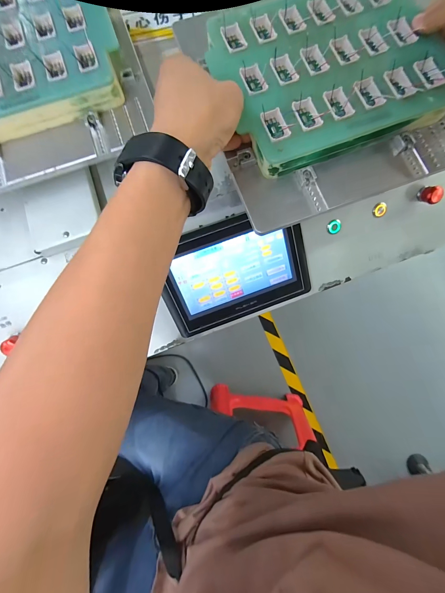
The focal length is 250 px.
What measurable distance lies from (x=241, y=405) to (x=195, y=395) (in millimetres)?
239

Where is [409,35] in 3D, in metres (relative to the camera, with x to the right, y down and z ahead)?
(0.189, -0.263, 0.222)

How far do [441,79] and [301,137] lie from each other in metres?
0.15

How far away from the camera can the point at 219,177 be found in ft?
1.00

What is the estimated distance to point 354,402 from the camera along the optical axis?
3.659 ft

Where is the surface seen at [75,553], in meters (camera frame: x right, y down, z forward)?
(-0.073, 0.128, 0.142)

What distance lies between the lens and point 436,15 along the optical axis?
200mm

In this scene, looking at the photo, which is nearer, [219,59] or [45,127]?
[219,59]

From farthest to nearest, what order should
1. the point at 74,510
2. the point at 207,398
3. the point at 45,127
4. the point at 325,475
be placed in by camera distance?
the point at 207,398 > the point at 325,475 > the point at 45,127 > the point at 74,510

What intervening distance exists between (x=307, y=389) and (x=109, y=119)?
129.7cm

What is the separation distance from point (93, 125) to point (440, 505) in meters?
0.47

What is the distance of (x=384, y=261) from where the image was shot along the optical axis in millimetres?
372

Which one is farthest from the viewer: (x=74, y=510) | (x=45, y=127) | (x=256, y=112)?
(x=45, y=127)

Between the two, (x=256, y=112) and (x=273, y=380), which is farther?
(x=273, y=380)

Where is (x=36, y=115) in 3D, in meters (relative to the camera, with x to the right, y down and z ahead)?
(-0.190, -0.186, 0.251)

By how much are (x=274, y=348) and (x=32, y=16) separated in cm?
104.8

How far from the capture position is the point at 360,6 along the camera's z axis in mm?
228

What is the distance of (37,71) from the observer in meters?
0.24

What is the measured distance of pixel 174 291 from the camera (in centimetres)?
33.7

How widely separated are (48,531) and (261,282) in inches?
11.50

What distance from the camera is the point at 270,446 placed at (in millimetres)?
477

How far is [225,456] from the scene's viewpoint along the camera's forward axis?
47.4cm

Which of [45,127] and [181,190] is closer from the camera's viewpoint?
[181,190]
